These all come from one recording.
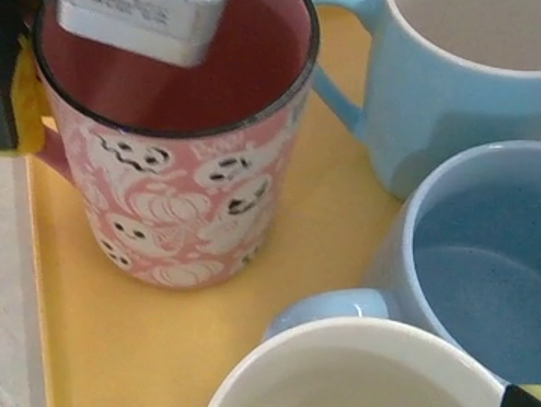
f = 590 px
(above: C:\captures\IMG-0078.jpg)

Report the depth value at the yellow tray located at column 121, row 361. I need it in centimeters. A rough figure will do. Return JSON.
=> {"value_cm": 24}
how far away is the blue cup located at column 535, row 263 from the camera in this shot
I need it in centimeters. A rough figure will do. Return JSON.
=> {"value_cm": 26}
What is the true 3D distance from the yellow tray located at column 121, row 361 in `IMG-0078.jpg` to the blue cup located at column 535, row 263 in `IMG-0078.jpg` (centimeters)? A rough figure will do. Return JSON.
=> {"value_cm": 18}
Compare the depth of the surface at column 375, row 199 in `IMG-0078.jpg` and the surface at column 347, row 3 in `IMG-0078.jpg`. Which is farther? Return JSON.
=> {"value": "surface at column 375, row 199 in `IMG-0078.jpg`"}
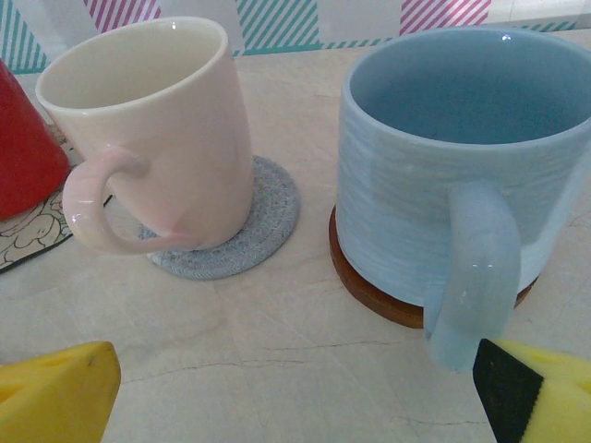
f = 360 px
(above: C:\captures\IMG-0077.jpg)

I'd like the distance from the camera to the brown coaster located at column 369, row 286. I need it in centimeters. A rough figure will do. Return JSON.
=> {"value_cm": 18}
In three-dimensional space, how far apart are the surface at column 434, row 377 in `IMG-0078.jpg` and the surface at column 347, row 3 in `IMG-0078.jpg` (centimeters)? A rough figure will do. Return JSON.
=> {"value_cm": 14}
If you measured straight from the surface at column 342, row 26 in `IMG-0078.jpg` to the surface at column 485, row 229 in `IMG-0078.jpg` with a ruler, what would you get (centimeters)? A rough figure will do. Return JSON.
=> {"value_cm": 16}
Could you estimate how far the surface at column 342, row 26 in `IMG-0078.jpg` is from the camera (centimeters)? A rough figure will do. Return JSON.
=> {"value_cm": 36}
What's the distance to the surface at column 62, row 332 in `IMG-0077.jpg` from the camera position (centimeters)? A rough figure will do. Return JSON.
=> {"value_cm": 19}
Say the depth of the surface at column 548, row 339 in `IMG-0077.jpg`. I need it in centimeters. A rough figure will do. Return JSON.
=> {"value_cm": 16}
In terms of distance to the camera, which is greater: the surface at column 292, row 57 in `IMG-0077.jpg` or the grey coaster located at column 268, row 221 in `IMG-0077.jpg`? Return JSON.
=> {"value": "surface at column 292, row 57 in `IMG-0077.jpg`"}
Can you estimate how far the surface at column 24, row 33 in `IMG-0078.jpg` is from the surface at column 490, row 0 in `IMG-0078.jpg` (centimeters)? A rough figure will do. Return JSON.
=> {"value_cm": 19}
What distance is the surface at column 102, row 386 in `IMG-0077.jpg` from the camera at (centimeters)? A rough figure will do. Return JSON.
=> {"value_cm": 9}
